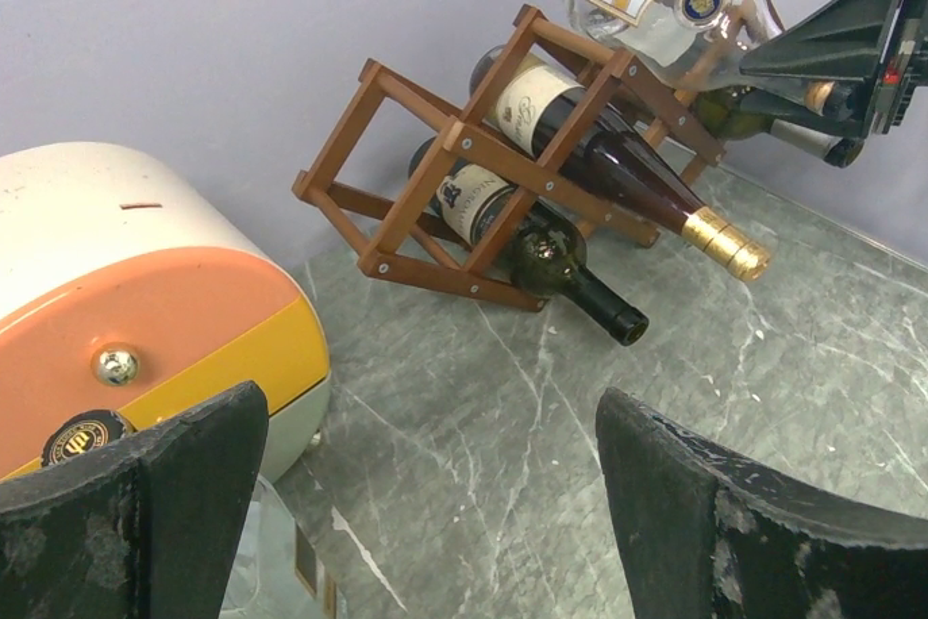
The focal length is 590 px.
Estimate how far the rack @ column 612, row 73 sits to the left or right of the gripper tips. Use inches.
Right by 4.8in
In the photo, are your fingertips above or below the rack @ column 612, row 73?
Below
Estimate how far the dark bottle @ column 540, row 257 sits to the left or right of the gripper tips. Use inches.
Right by 3.1in
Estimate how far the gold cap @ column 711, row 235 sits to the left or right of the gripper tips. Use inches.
Right by 7.7in
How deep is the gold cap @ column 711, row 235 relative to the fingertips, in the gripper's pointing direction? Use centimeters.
25.0cm
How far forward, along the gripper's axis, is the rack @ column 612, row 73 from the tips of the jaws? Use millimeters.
345mm
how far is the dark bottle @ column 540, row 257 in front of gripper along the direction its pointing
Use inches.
11.1in
